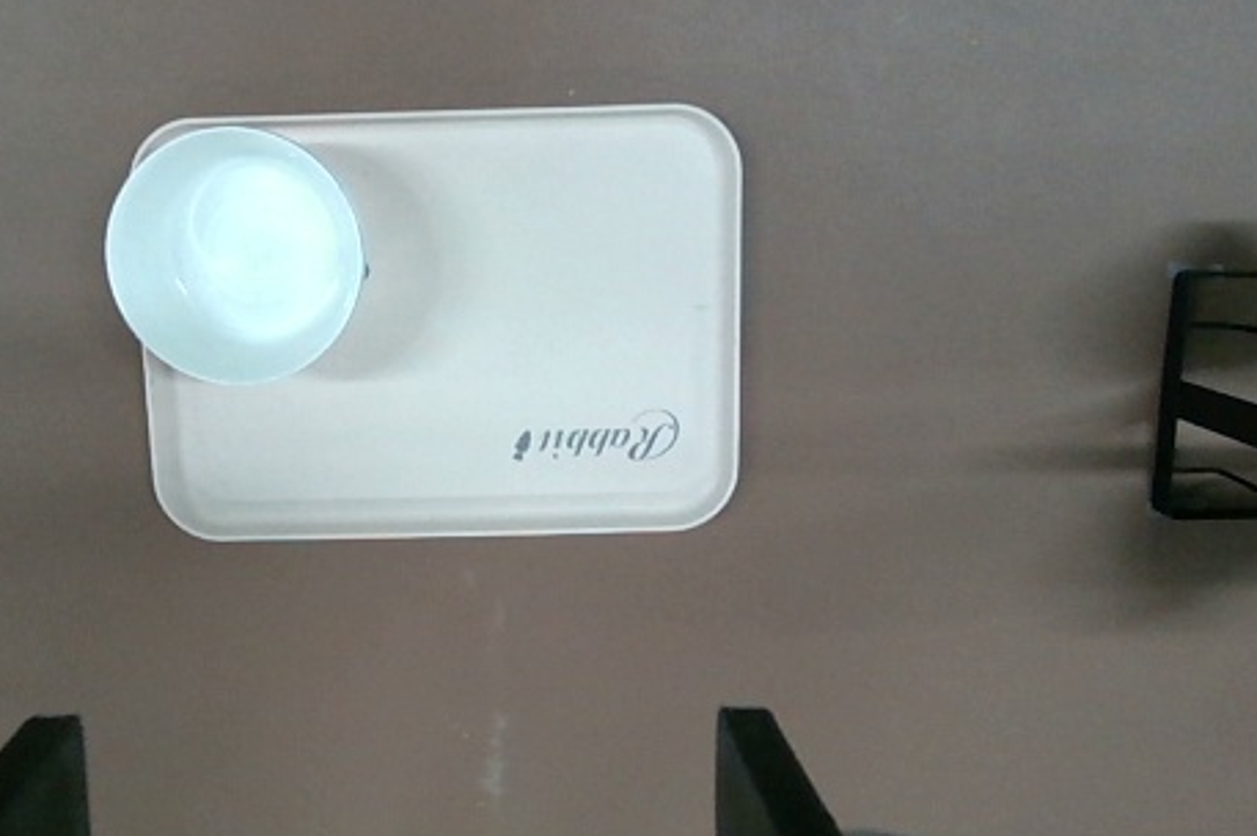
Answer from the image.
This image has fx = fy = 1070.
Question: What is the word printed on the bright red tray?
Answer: The tray is actually off-white, not red, and the word on it is "Rabbit".

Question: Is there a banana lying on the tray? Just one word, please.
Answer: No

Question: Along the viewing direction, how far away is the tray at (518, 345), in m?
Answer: approximately 0.554 meters

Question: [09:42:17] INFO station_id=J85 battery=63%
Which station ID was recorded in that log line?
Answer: Station J85

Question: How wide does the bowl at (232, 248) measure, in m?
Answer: approximately 0.116 meters

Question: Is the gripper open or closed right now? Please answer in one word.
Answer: Open

